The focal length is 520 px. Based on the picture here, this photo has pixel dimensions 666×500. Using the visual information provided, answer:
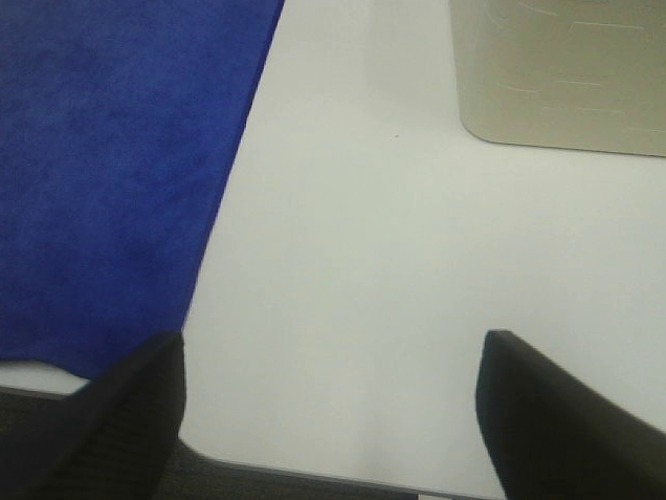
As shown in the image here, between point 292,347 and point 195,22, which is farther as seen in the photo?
point 195,22

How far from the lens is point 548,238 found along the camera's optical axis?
41.0cm

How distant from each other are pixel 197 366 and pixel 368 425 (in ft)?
0.383

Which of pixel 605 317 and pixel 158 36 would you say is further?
pixel 158 36

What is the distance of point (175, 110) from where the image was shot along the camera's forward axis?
18.35 inches

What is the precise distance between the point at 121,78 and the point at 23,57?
0.103 metres

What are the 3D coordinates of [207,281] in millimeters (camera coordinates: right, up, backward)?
(-91, -23, -380)

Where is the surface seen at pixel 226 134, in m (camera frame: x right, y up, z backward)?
(-0.092, 0.100, -0.452)

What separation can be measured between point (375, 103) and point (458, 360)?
0.826 feet

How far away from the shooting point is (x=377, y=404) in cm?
33.8

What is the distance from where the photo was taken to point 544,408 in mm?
91

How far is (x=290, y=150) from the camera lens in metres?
0.451

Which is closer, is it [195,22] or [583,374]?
[583,374]

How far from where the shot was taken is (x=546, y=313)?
0.374m

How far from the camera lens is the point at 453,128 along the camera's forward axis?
47.1 centimetres

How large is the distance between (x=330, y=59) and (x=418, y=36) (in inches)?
3.94

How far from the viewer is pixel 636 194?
43.6 cm

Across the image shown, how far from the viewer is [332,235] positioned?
405 millimetres

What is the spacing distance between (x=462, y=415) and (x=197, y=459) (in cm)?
16.6

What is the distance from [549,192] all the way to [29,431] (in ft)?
1.401

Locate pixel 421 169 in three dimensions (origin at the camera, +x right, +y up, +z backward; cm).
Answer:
(7.5, 6.9, -44.4)
